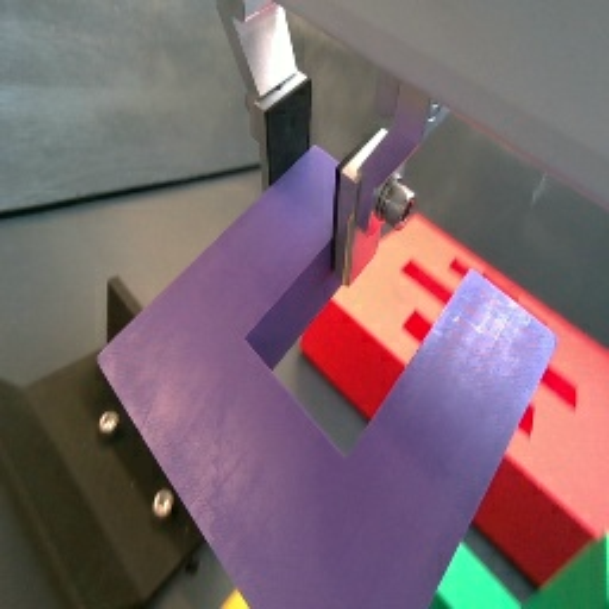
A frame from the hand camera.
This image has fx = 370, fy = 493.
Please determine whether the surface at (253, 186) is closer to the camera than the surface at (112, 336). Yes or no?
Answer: No.
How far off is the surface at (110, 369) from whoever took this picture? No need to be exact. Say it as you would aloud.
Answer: Six inches.
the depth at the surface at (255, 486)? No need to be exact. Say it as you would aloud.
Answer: Five inches.
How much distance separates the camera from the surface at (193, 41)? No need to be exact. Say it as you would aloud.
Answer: Nineteen inches.
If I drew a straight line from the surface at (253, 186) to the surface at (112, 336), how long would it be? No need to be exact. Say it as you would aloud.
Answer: Twelve inches.
